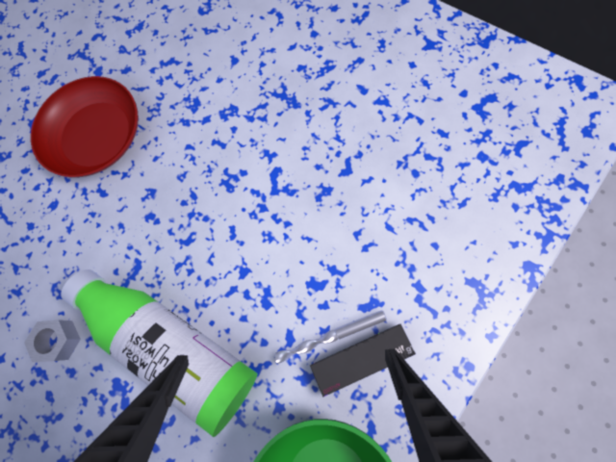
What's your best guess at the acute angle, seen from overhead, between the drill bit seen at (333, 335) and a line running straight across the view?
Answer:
~21°
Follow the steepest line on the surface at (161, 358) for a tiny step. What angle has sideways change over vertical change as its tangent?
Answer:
~87°
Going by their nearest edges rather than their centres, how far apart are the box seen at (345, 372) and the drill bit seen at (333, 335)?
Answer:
~0.6 centimeters
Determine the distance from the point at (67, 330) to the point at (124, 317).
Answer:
~8.1 centimeters
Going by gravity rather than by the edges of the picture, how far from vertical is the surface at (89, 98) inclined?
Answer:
~58°
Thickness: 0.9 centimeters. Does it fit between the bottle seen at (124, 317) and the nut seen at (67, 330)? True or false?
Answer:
true
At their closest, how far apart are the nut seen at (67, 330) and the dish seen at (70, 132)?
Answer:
~12.6 centimeters
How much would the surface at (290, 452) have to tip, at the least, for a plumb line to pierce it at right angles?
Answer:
~56°
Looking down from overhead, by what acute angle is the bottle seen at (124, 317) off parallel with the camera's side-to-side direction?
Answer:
~33°
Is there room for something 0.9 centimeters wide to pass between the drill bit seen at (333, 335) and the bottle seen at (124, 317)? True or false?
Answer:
true
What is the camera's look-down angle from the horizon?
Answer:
~74°
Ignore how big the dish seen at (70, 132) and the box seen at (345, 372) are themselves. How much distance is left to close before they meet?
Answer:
~24.8 centimeters
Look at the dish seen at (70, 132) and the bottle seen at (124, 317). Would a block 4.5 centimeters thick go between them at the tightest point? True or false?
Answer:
true
